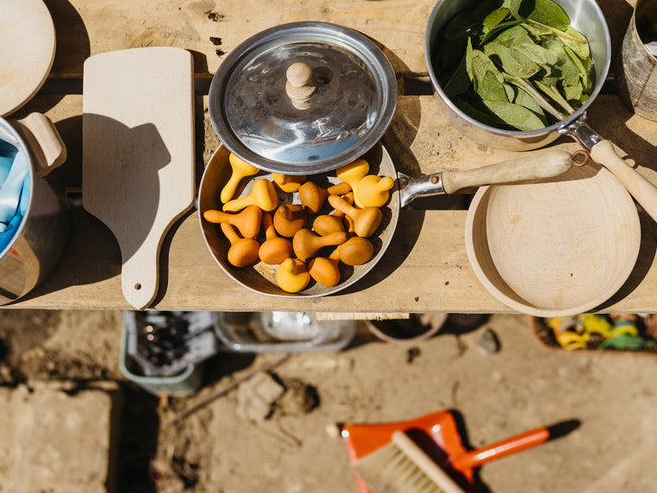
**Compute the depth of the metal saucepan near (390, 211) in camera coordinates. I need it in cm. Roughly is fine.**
62

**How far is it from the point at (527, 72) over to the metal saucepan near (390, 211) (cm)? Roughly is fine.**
12

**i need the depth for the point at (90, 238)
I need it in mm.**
643

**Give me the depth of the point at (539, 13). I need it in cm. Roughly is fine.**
64

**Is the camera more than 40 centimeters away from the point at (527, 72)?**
Yes

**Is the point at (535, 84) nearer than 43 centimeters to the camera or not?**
No

